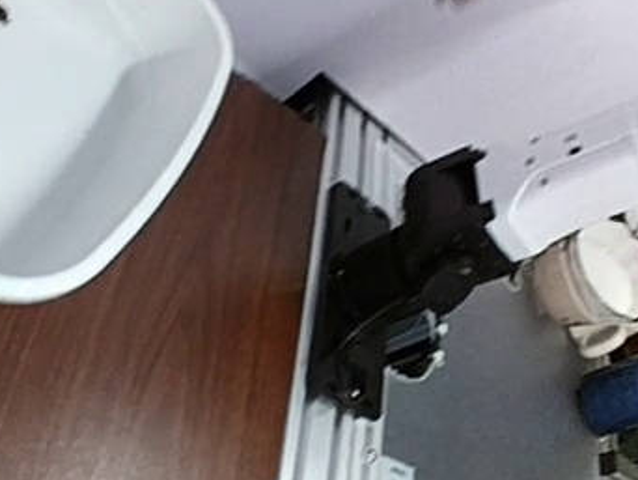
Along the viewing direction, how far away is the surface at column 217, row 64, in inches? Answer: It's 14.9 in away.
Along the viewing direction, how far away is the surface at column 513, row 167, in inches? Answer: It's 14.9 in away.
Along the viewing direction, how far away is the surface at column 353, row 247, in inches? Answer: It's 20.1 in away.
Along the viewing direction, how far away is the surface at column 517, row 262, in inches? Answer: It's 15.2 in away.
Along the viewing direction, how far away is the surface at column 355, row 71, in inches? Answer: It's 23.4 in away.
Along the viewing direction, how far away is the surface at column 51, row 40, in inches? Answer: It's 15.2 in away.
